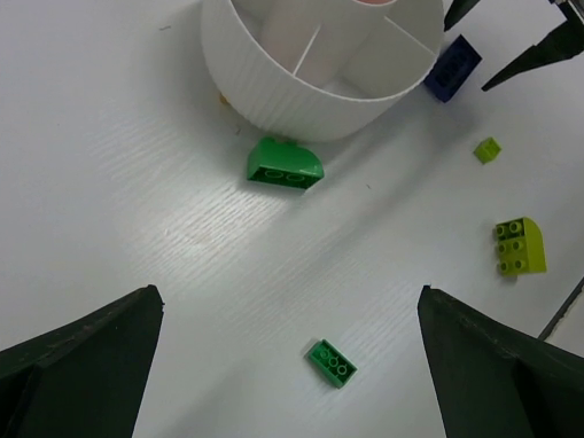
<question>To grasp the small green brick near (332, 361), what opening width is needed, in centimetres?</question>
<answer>2.0 cm</answer>
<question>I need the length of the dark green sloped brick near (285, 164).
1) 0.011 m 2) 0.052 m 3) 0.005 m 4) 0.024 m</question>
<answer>2</answer>
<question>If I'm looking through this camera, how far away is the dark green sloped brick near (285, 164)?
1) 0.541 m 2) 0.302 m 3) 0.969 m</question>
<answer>2</answer>
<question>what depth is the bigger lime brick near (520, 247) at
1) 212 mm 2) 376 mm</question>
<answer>2</answer>
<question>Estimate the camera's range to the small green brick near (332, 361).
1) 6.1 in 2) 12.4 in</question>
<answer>2</answer>
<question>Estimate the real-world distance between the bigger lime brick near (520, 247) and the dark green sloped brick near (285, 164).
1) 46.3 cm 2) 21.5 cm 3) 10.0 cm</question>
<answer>2</answer>
